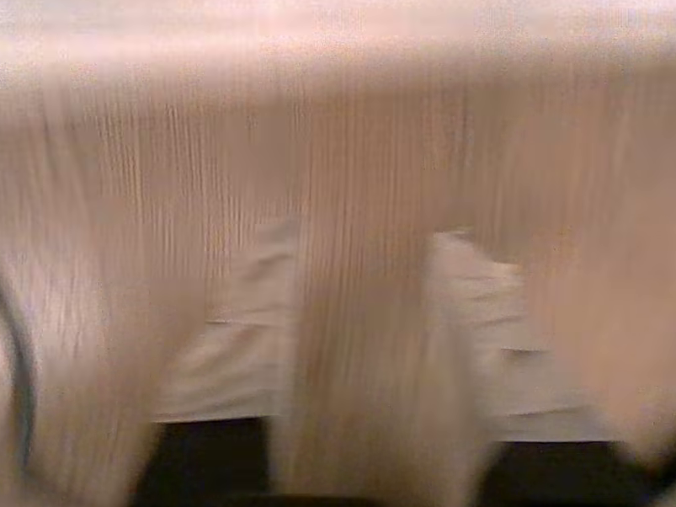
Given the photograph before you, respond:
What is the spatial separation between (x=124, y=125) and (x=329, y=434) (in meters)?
0.379

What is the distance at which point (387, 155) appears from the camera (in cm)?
43.8

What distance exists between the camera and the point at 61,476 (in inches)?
14.64

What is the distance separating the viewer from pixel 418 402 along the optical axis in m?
0.639

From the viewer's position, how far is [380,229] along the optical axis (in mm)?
470

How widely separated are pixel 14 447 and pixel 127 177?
7.56 inches

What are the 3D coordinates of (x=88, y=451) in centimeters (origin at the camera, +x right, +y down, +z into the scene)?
(-17.8, 14.2, 37.8)

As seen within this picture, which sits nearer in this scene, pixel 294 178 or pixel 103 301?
pixel 103 301

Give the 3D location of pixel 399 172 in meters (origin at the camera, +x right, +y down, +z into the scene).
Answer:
(0.050, -0.066, 0.454)

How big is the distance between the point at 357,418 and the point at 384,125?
1.032 ft

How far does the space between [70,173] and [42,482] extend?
22.2 cm

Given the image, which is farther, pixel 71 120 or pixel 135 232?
pixel 135 232

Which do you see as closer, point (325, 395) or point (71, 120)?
point (71, 120)

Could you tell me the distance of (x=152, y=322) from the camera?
36.7cm

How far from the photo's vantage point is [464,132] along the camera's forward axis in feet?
1.584

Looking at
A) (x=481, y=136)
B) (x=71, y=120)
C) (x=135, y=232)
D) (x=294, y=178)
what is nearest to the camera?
(x=71, y=120)

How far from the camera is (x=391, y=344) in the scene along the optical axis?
556mm

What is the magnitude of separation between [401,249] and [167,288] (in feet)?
0.729

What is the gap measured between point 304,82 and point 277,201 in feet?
0.273

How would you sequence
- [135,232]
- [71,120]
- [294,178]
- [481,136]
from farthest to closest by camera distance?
[481,136]
[294,178]
[135,232]
[71,120]

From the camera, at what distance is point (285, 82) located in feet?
1.157

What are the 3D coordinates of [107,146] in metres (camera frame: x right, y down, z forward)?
(-0.129, -0.059, 0.299)

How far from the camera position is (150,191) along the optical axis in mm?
326
